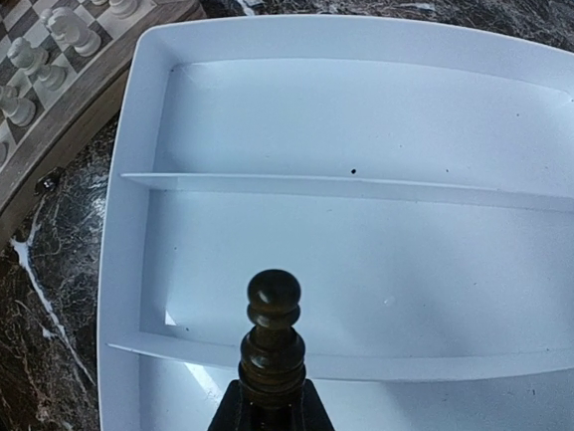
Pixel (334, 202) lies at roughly 16 centimetres from the camera.
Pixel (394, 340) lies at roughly 15 centimetres from the camera.
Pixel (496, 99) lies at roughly 16 centimetres from the camera.
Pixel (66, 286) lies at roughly 18 centimetres from the camera.
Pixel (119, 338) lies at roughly 14 centimetres from the camera.
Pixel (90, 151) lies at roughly 19 centimetres from the camera.
